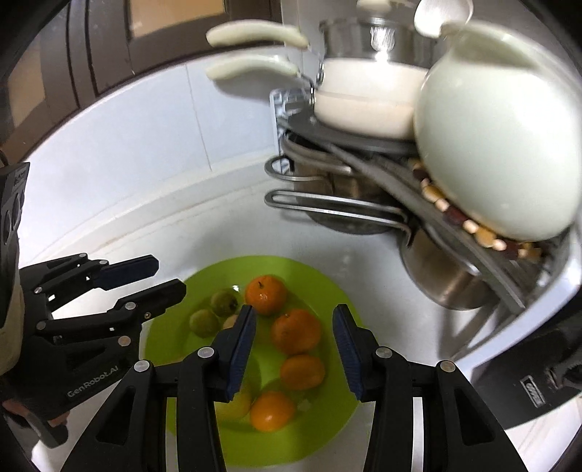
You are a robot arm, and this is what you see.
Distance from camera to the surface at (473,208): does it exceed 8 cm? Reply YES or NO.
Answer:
YES
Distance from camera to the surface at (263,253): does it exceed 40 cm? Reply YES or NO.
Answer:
NO
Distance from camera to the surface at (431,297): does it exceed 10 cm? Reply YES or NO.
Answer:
YES
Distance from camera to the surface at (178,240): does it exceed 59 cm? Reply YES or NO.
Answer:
NO
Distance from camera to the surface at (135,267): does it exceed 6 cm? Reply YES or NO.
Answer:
YES
